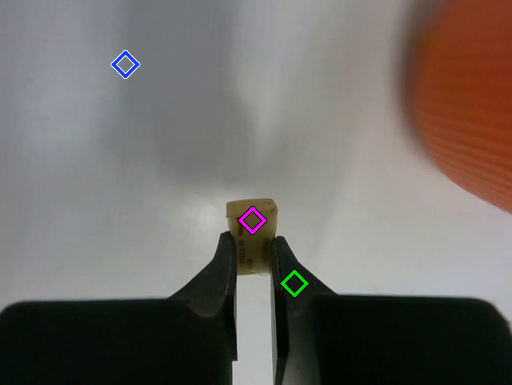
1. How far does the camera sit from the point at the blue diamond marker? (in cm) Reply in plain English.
The depth is 15.9cm.
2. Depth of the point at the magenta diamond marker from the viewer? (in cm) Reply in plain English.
The point at the magenta diamond marker sits about 13.1cm away.
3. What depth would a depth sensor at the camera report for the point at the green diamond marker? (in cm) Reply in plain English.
8.8cm from the camera.
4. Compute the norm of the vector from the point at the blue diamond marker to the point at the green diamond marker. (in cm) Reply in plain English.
I get 14.0cm.
